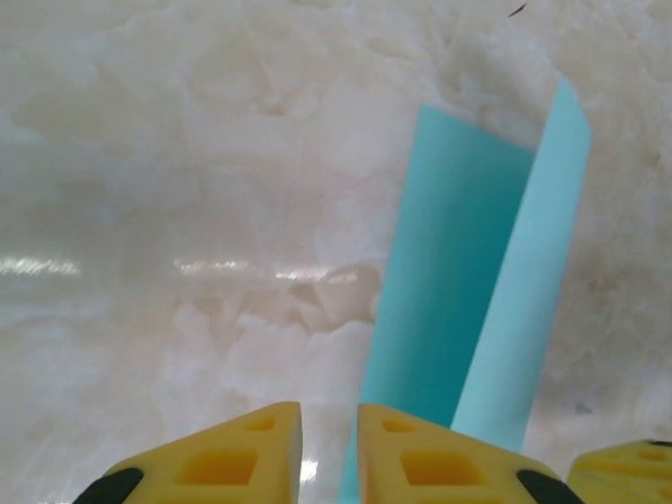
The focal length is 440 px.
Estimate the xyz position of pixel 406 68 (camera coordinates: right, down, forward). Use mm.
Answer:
(30, -78, 190)

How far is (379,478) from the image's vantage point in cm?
6.1

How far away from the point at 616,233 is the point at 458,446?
233 mm

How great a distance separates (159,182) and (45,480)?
102 mm

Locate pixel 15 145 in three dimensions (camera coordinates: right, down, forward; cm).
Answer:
(-9.7, -3.2, 13.1)

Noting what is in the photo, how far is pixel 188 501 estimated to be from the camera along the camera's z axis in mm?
57

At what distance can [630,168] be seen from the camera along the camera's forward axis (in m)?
0.257

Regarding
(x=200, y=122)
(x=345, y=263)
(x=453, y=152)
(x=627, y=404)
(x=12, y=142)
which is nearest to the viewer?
(x=12, y=142)

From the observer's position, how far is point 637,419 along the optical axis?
264 mm

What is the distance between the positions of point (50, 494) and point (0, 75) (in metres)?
0.130

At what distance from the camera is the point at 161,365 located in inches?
5.91

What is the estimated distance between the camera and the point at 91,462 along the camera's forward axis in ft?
0.463

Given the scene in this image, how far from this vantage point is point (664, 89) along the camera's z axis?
0.269m

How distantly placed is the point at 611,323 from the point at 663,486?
141 millimetres

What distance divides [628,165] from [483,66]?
11.6cm

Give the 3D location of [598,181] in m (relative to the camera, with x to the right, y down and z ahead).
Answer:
(0.144, -0.038, 0.245)

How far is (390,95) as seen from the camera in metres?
0.187

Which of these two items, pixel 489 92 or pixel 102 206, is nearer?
pixel 102 206

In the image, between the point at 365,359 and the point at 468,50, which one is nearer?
the point at 365,359

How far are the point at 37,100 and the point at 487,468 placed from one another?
0.507ft

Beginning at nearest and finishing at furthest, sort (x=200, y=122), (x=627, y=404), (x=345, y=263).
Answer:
(x=200, y=122) < (x=345, y=263) < (x=627, y=404)

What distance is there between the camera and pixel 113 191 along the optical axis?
0.143 m

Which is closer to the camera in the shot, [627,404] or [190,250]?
[190,250]
